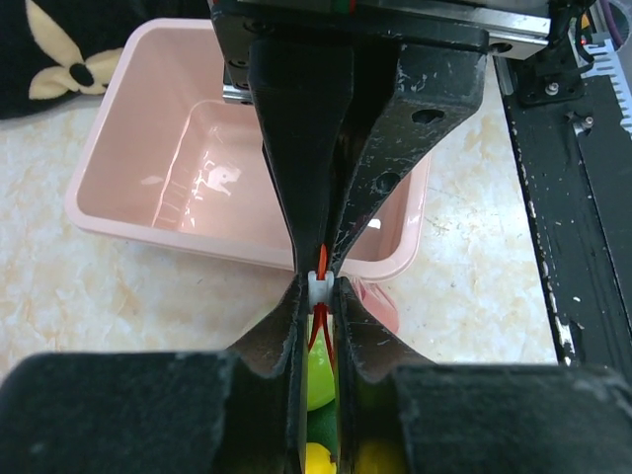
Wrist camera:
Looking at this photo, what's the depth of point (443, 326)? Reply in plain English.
The range from the camera to point (443, 326) is 38.1 centimeters.
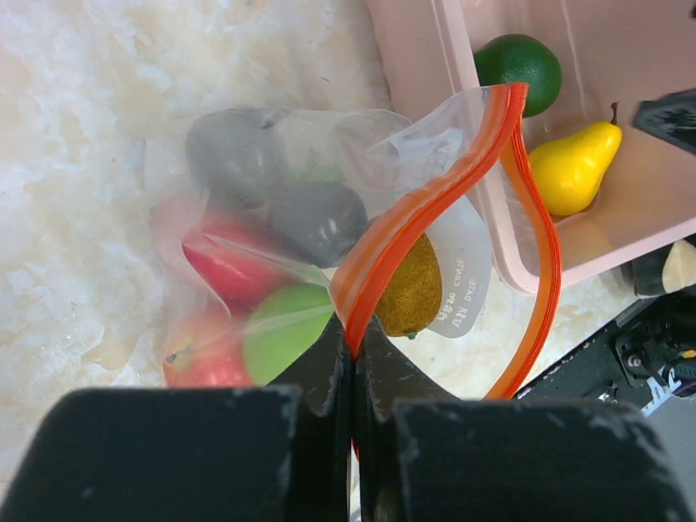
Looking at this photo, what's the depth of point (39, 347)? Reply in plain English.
The range from the camera to point (39, 347) is 30.9 centimeters.
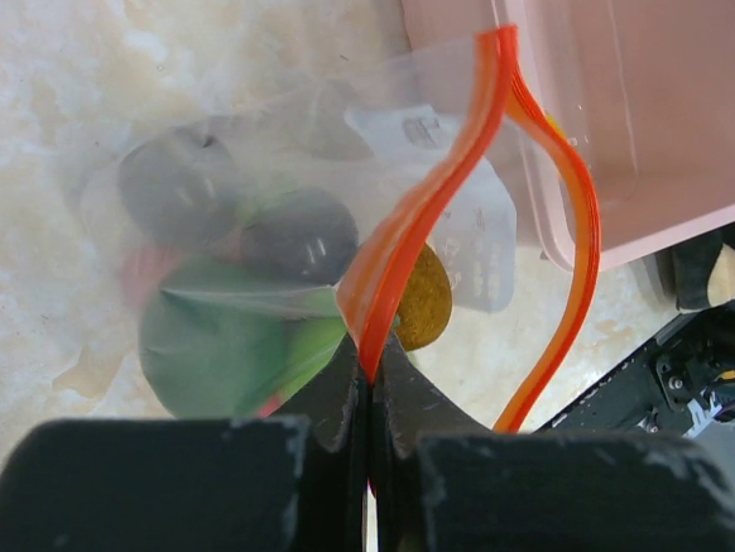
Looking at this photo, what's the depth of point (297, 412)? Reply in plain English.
The range from the camera to point (297, 412) is 8.4 centimeters.
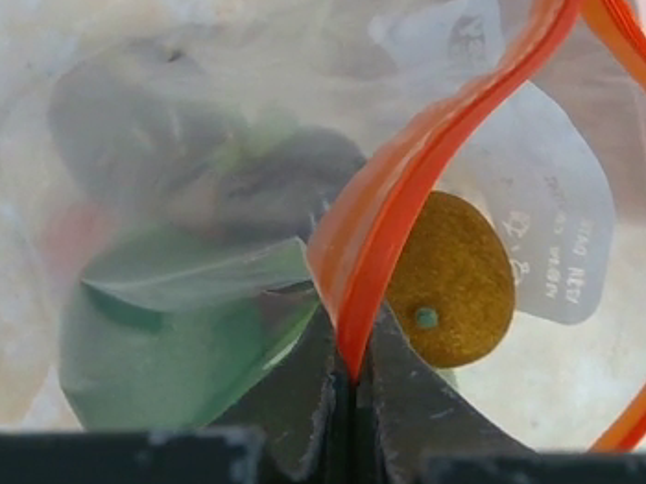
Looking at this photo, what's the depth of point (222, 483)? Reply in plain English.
The range from the camera to point (222, 483) is 3.4 centimeters.
